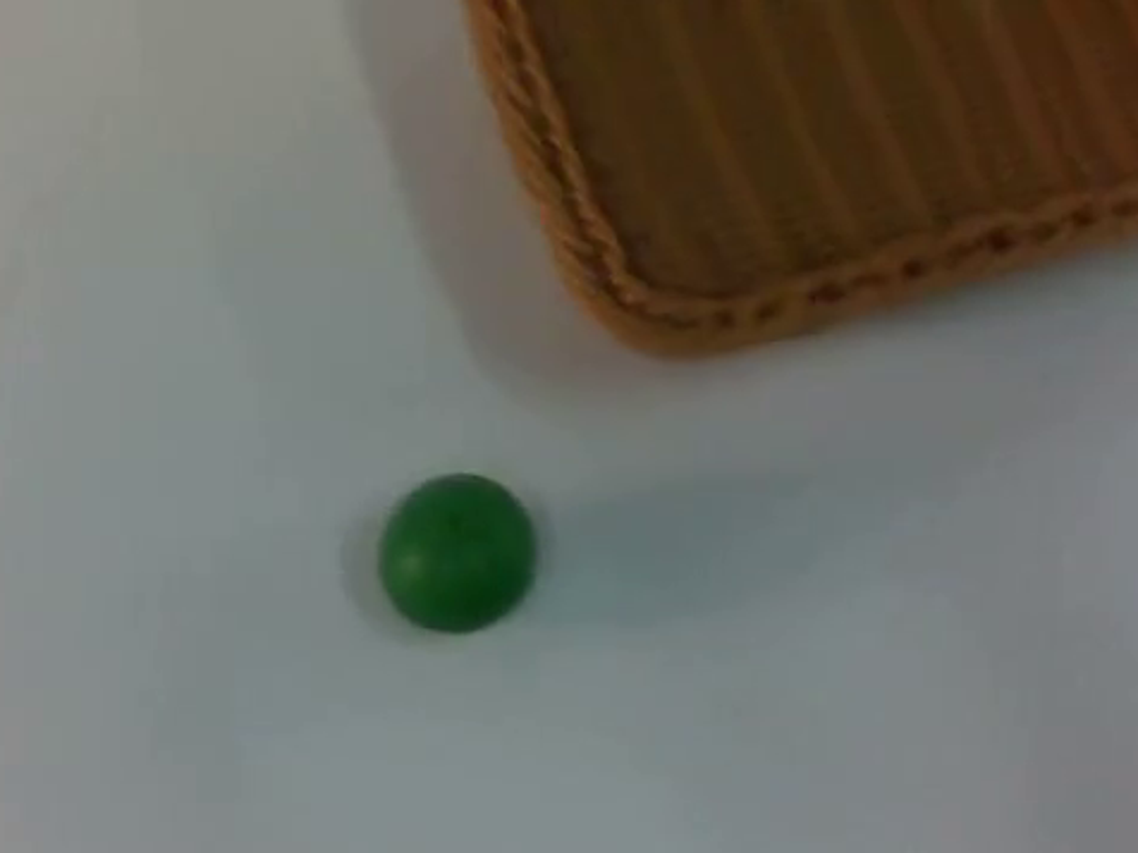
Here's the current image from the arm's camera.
i need the depth for the ball
Measure in centimetres.
About 38.0 centimeters
narrower than 8 centimeters, the ball?
Yes
